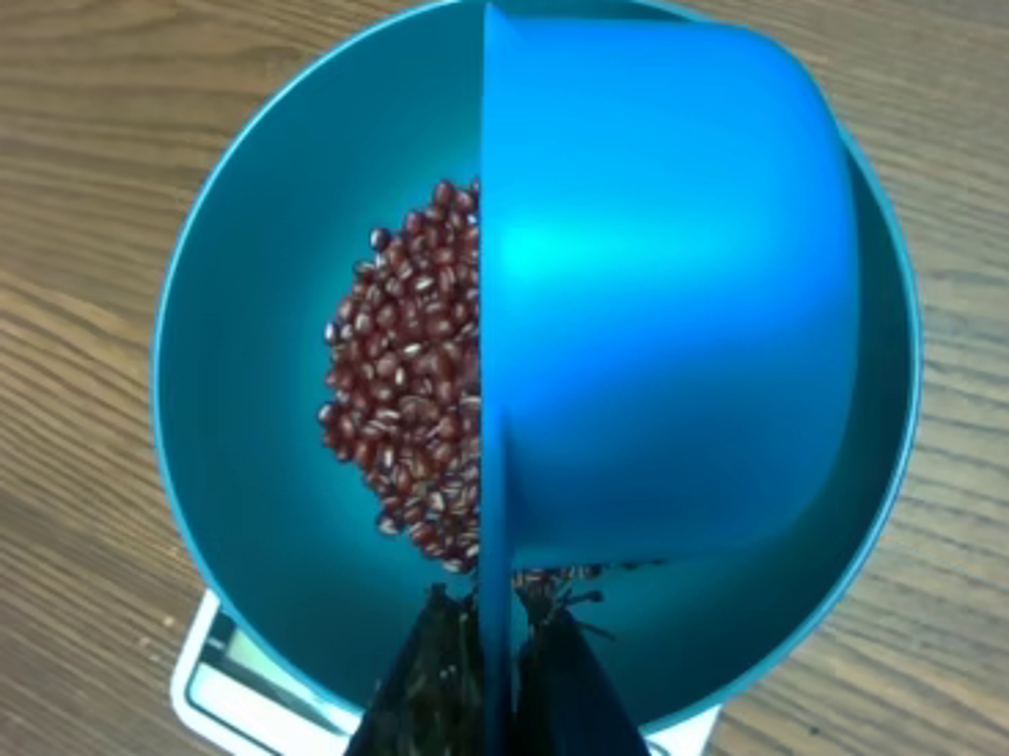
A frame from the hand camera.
Can you tell me whether the scale at pixel [243, 702] or the small blue scoop at pixel [672, 232] is closer to the camera?

the small blue scoop

Looking at this picture, how long is the small blue scoop at pixel [672, 232] in millimetres?

72 mm

Set the gripper width for the small blue scoop at pixel [672, 232]: how wide is it in millimetres?

46 mm

